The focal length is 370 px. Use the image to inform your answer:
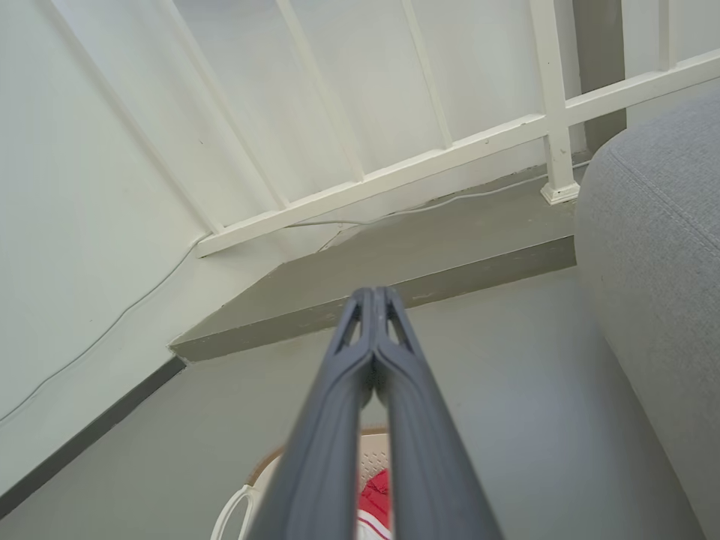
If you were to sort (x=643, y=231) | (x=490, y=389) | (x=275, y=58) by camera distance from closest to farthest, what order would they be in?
(x=643, y=231), (x=490, y=389), (x=275, y=58)

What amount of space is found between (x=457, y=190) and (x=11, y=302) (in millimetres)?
1064

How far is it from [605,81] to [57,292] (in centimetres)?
130.4

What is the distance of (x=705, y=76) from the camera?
1.959 feet

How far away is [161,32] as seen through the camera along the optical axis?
77.4 cm

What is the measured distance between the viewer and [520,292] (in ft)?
2.305

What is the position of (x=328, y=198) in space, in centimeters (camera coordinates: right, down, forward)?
(-6.7, -15.9, 81.0)

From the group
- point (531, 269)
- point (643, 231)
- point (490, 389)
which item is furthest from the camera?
point (531, 269)

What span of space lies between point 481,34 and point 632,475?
2.912ft

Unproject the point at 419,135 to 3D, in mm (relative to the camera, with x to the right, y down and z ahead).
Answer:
(160, -358, 968)

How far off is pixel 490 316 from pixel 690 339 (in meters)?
0.441

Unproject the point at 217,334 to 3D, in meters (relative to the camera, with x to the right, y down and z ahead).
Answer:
(-0.353, 0.159, 0.908)

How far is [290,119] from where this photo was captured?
967 millimetres

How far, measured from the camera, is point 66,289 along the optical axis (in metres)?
0.783

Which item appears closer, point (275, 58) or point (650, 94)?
point (650, 94)

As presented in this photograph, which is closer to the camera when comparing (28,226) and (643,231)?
(643,231)

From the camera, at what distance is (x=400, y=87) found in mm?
905

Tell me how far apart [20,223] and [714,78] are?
4.334 feet

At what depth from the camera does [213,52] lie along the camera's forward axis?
2.869 feet

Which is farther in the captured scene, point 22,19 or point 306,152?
point 306,152

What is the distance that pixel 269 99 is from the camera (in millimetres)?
939

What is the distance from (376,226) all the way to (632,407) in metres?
0.699

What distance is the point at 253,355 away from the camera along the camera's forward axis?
89.7 centimetres
